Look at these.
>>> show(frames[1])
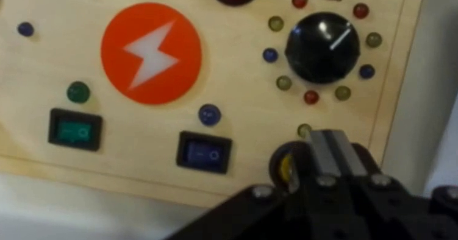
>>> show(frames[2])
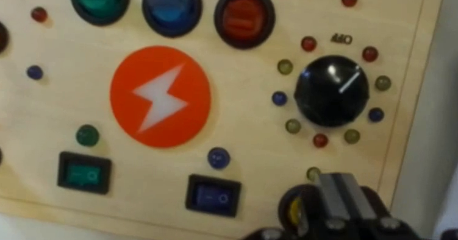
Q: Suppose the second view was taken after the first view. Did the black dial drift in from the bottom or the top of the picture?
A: the top
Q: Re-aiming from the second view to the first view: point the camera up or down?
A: down
